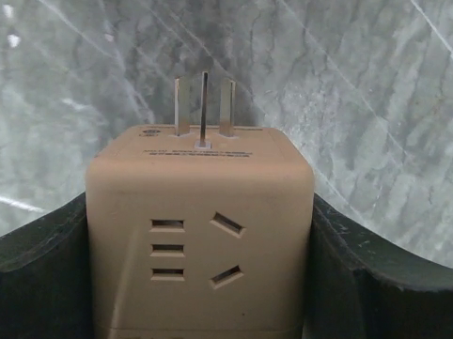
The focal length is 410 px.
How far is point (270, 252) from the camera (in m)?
0.102
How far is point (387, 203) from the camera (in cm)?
19.7
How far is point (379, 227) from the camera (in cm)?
20.1
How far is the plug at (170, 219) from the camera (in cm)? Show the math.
True span ≈ 5.6 cm
Endpoints: (87, 219), (311, 219)
Span in the image = 311 - 87 = 224 px
Depth = focal length · true span / span in the image = 410 · 5.6 / 224 = 10.2 cm
